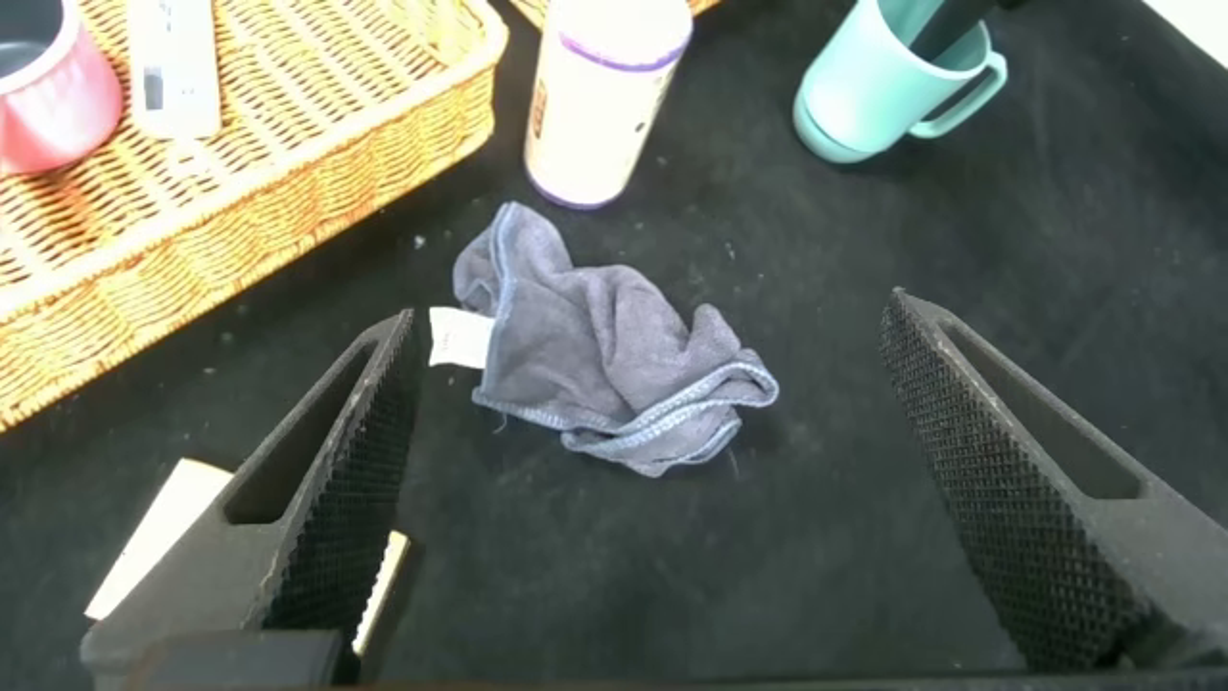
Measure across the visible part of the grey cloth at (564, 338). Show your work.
Real size ~ 15.5 cm
Edge pixels: (453, 279), (736, 430)
Apparent size = sqrt((736 - 453)**2 + (430 - 279)**2) = 321 px
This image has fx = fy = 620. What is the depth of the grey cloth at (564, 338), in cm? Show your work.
Distance from the camera = focal length * real size / apparent size = 620 * 15.5 / 321 = 29.9 cm
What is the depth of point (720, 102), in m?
0.414
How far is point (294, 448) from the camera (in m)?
0.084
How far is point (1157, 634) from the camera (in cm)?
6.4
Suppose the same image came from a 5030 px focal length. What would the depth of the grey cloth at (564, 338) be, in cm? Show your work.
Distance from the camera = focal length * real size / apparent size = 5030 * 15.5 / 321 = 242.9 cm
